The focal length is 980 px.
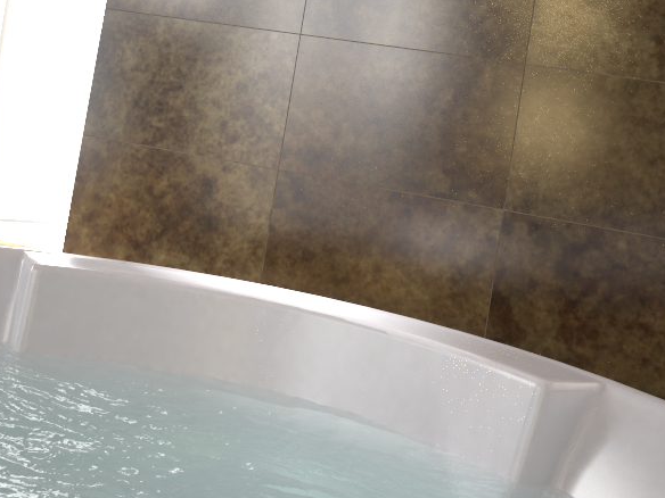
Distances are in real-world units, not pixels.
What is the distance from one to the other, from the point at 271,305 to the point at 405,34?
3.47 ft

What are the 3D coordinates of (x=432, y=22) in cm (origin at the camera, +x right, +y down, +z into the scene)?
(25, -56, 240)

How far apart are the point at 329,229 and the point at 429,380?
1073 mm

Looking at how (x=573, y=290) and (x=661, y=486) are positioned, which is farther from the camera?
(x=573, y=290)

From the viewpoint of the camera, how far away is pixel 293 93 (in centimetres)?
253

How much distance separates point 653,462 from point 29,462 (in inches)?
29.4

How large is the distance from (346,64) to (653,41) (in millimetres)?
752

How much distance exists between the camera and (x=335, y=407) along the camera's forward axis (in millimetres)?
1559

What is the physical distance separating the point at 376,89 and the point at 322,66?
0.16m

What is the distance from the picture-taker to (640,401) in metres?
1.36

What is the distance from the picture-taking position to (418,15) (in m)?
2.41

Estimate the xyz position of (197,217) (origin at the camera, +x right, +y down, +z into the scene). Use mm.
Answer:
(-356, -85, 2637)

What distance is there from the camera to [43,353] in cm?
159

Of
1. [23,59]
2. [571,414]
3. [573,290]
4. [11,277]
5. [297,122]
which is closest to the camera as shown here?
[571,414]

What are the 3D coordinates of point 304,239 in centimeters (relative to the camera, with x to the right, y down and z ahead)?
(-7, -3, 255)

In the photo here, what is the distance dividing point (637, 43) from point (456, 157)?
0.51 m

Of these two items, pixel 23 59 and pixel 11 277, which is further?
pixel 23 59

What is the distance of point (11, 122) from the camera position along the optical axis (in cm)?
351

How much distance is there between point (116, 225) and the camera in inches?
107

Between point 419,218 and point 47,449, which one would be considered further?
point 419,218

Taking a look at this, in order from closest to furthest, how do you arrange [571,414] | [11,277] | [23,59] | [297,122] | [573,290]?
[571,414], [11,277], [573,290], [297,122], [23,59]

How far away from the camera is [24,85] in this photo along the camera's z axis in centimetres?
351

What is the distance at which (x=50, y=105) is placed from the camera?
358cm
